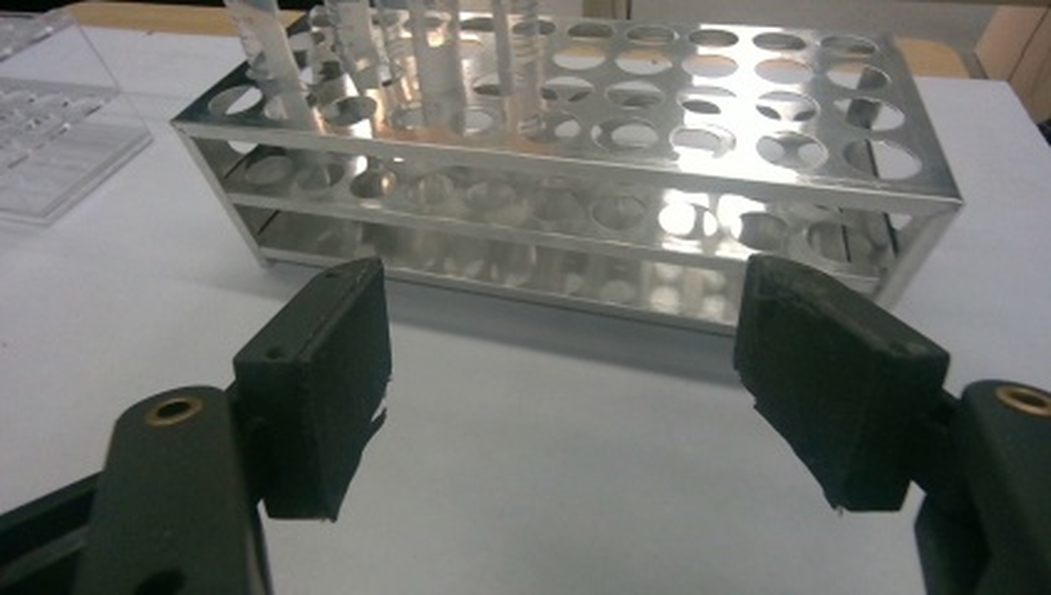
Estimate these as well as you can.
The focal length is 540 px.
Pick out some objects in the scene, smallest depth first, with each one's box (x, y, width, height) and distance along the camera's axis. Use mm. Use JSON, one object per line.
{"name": "metal test tube rack", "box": [174, 10, 788, 322], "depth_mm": 152}
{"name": "clear test tube", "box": [407, 0, 59, 126], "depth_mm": 186}
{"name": "clear test tube", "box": [491, 0, 52, 136], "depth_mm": 199}
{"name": "clear test tube", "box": [325, 0, 64, 94], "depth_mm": 208}

